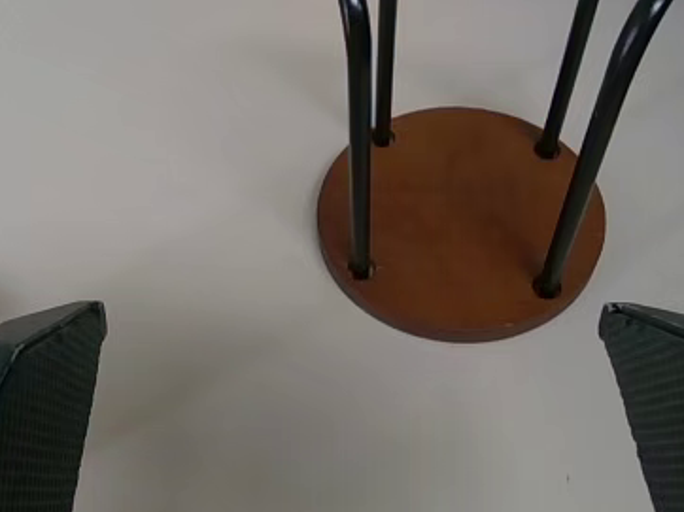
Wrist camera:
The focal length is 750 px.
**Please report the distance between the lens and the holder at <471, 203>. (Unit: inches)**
Along the camera's viewing axis, the holder at <471, 203> is 11.2 in out.

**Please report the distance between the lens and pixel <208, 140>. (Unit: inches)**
Along the camera's viewing axis, pixel <208, 140> is 12.6 in out.

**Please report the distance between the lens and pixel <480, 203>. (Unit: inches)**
Along the camera's viewing axis, pixel <480, 203> is 11.2 in out.

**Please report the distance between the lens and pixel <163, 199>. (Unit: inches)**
Along the camera's viewing axis, pixel <163, 199> is 11.9 in out.

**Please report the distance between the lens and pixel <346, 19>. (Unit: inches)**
Along the camera's viewing axis, pixel <346, 19> is 7.2 in out.

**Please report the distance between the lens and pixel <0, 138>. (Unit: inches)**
Along the camera's viewing axis, pixel <0, 138> is 12.9 in out.

